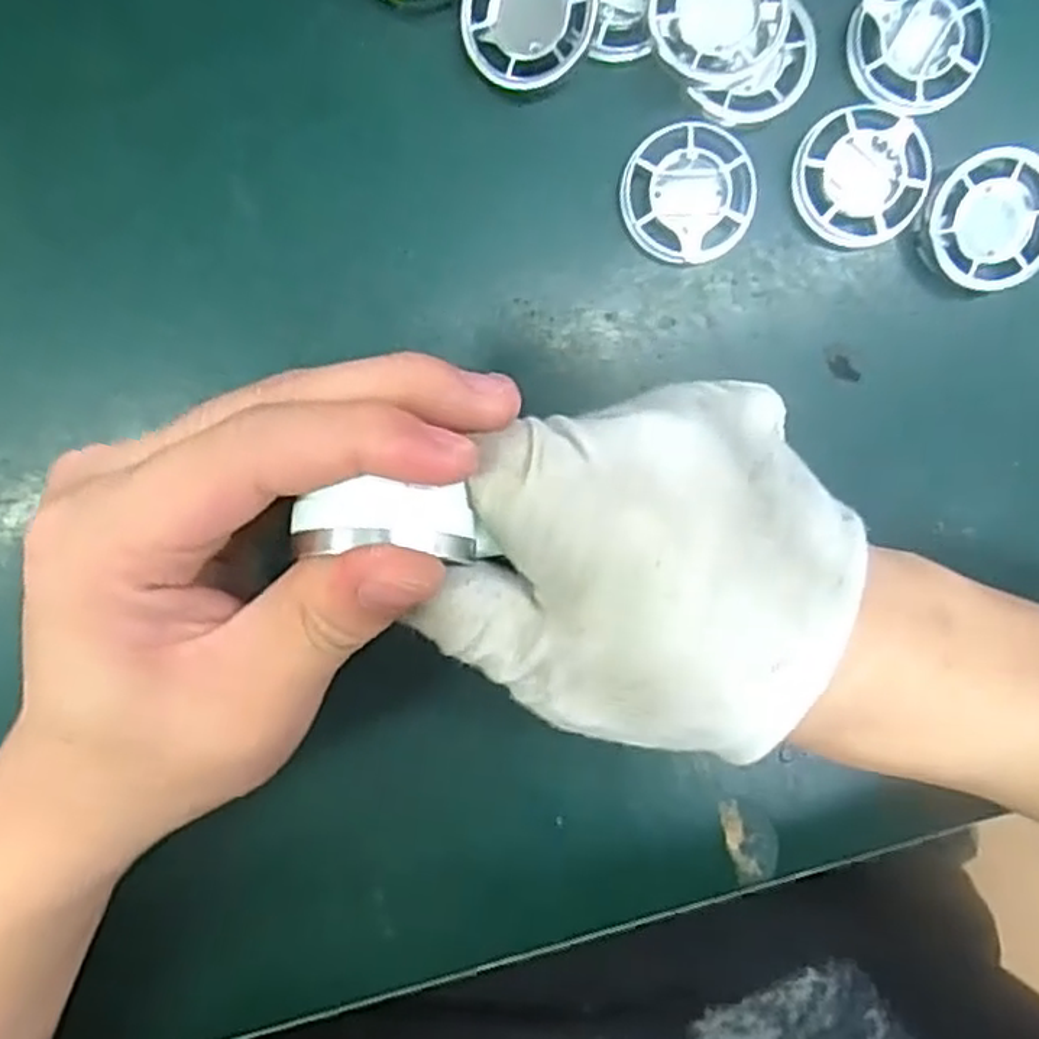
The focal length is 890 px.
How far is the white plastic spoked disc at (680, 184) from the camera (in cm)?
26.5
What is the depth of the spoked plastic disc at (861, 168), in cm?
26.3
